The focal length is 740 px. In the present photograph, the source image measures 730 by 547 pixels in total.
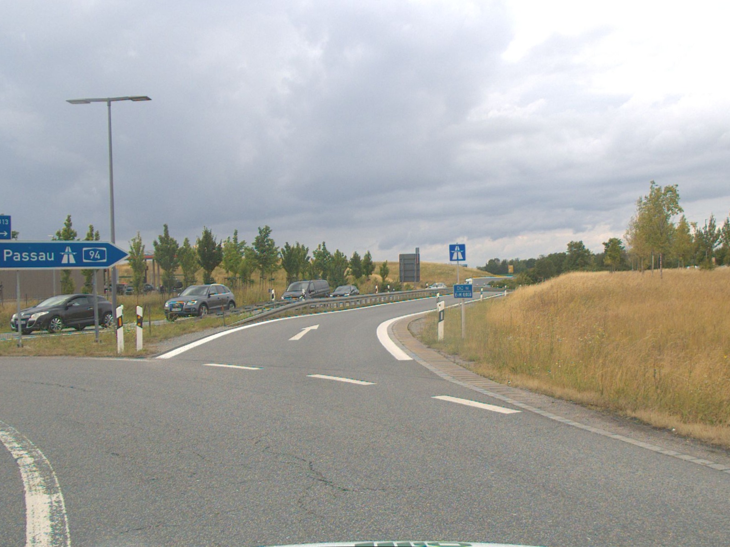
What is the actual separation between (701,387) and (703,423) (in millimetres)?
1693

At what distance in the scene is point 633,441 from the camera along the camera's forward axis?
676 centimetres

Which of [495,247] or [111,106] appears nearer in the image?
[495,247]

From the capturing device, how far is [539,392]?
9.78 m

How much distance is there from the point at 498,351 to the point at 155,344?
9.63 m

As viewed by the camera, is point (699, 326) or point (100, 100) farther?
point (100, 100)

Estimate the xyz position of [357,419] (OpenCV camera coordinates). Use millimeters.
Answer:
(-83, 1519, 8067)

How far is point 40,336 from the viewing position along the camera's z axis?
22703 millimetres

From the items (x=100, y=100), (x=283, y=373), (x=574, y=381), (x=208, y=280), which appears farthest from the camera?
(x=208, y=280)

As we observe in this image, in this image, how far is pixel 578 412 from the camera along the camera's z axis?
824 centimetres

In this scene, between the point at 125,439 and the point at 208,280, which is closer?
the point at 125,439

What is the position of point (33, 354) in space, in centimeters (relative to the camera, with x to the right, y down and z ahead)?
(-814, 191, 1822)

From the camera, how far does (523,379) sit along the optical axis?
35.8 feet

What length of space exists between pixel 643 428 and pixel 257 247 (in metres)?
70.8

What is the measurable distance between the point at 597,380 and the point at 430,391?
2.23 meters

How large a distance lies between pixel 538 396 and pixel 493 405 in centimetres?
91

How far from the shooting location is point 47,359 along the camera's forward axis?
16518 mm

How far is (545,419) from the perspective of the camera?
25.7ft

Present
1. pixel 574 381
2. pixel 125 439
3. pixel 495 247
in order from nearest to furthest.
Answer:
1. pixel 125 439
2. pixel 574 381
3. pixel 495 247

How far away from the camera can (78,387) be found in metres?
11.1

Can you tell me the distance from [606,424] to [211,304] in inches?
1164

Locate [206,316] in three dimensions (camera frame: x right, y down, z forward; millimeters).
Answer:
(-6848, 1780, 31960)

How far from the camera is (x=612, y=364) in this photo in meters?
10.1
